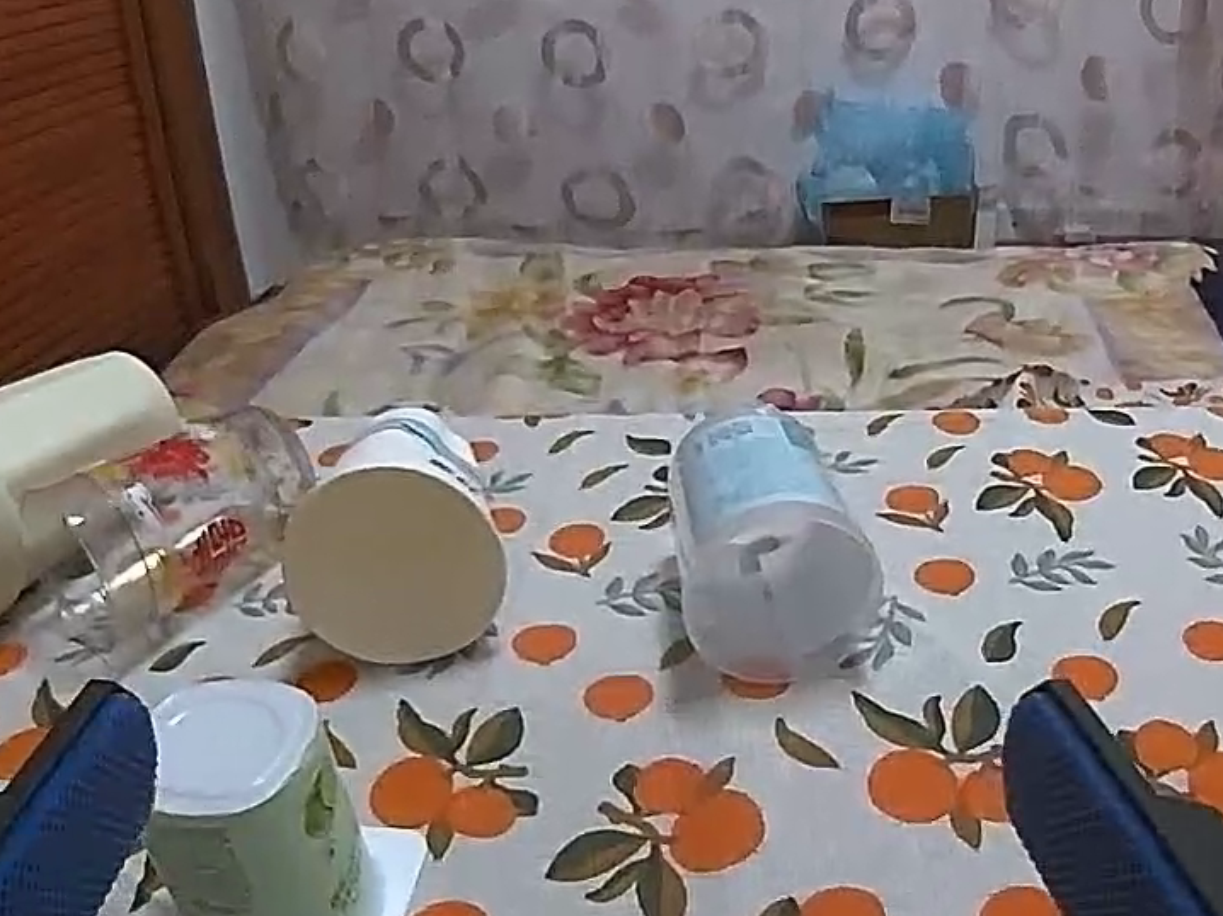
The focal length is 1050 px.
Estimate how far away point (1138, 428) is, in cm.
40.7
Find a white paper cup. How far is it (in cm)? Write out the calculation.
Location: (390, 549)
Edges: (324, 476), (487, 628)
Span in the image = √((487 - 324)² + (628 - 476)²) = 223 px
Actual span ≈ 7.1 cm
Depth = focal length × actual span / span in the image = 1050 × 7.1 / 223 = 33.4 cm
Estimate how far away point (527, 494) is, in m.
0.429
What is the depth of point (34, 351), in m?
1.161
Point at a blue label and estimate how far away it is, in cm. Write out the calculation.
Location: (758, 457)
Edges: (679, 488), (814, 447)
Span in the image = √((814 - 679)² + (488 - 447)²) = 141 px
Actual span ≈ 4.4 cm
Depth = focal length × actual span / span in the image = 1050 × 4.4 / 141 = 32.8 cm
